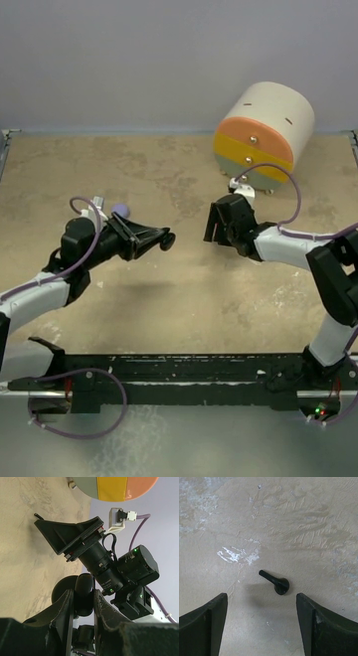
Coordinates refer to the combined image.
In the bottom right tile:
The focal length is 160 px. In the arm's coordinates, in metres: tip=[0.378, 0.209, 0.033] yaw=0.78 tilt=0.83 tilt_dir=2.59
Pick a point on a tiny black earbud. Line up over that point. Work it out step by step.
Tiny black earbud: pixel (275, 583)
Where the gripper would land: (266, 593)
Error right in the picture ~ 0.011 m
Error up in the picture ~ 0.011 m
Picture right, in the arm's axes = (cos(yaw), sin(yaw)) = (cos(0.78), sin(0.78)) = (0.711, 0.703)
Picture up, in the arm's axes = (-sin(yaw), cos(yaw)) = (-0.703, 0.711)
Move = error right * picture right + error up * picture up = 0.011 * (0.711, 0.703) + 0.011 * (-0.703, 0.711) = (0.000, 0.016) m
Goal = tip + move = (0.378, 0.209) + (0.000, 0.016) = (0.378, 0.225) m
Length of the move = sqrt(0.000**2 + 0.016**2) = 0.016 m
Lined up before the move (within 0.02 m)? 0.016 < 0.02, so yes
